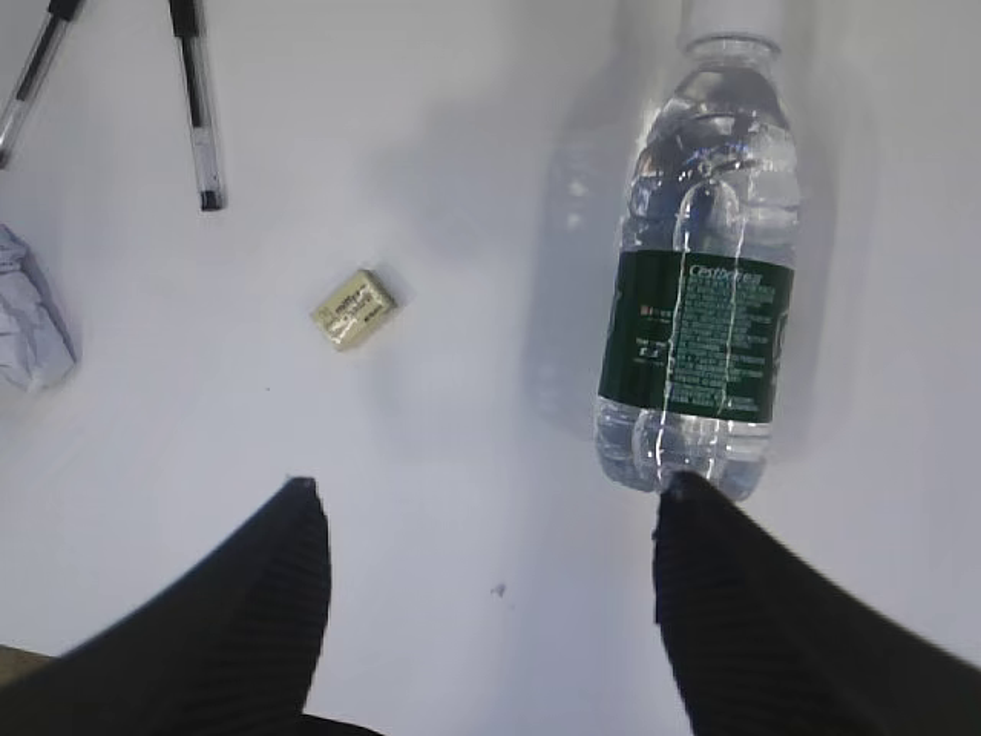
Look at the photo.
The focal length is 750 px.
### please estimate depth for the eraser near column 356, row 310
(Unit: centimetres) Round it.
Around 33 centimetres

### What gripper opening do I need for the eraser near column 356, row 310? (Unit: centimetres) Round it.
Around 3 centimetres

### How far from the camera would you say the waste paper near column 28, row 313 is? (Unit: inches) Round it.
Around 14 inches

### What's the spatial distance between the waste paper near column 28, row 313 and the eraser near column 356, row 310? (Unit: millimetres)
Around 167 millimetres

